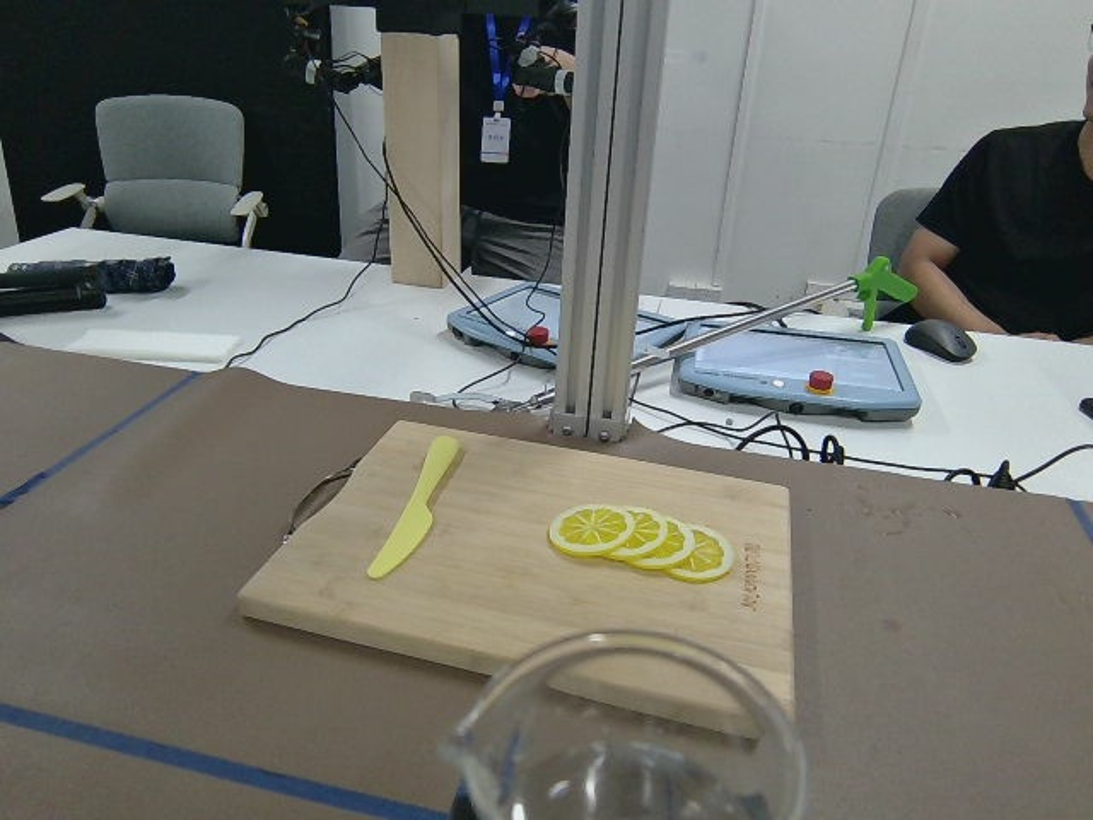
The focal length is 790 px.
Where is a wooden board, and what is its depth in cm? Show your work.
Location: (484, 593)
Edges: (306, 523), (790, 604)
Size in the image = sqrt((790 - 306)^2 + (604 - 523)^2) = 491 px
True size: about 32.4 cm
Distance from the camera = focal length * true size / size in the image = 790 * 32.4 / 491 = 52.1 cm
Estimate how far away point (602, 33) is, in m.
0.546
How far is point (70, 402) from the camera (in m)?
0.719
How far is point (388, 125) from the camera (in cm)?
124.4
